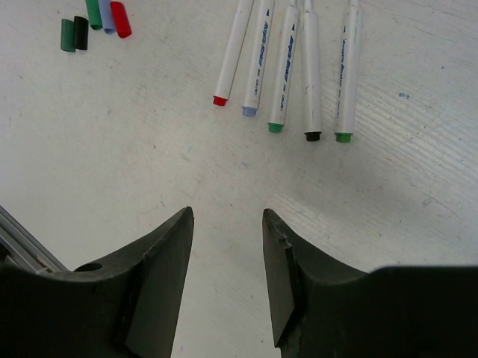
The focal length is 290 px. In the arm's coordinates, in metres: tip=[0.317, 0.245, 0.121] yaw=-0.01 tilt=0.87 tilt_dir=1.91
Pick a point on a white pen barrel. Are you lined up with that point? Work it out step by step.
White pen barrel: pixel (311, 55)
Spot straight below the gripper: (279, 193)
Error right in the picture ≈ 0.026 m
Error up in the picture ≈ 0.104 m
Picture right, in the arm's axes = (cos(yaw), sin(yaw)) = (cos(-0.01), sin(-0.01)) = (1.000, -0.010)
Picture up, in the arm's axes = (-sin(yaw), cos(yaw)) = (0.010, 1.000)
Move = error right · picture right + error up · picture up = 0.026 · (1.000, -0.010) + 0.104 · (0.010, 1.000) = (0.027, 0.104) m
Goal = tip + move = (0.317, 0.245) + (0.027, 0.104) = (0.344, 0.349) m
Distance to move = √(0.027² + 0.104²) = 0.107 m
Lined up (within 0.02 m)? 0.107 ≥ 0.02, so no
